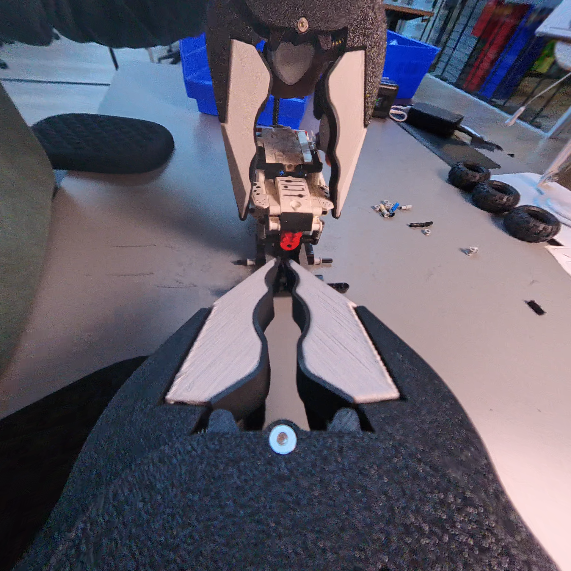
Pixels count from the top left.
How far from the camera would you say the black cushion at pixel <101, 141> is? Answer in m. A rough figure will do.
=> 0.31 metres.
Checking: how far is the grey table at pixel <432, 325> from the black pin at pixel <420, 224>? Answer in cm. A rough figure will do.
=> 15 centimetres.
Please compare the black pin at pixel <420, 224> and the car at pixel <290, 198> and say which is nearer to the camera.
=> The car.
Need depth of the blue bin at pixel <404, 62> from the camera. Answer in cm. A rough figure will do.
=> 57 centimetres.
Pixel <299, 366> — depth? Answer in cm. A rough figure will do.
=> 7 centimetres.
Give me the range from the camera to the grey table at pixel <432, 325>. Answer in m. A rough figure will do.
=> 0.22 metres.
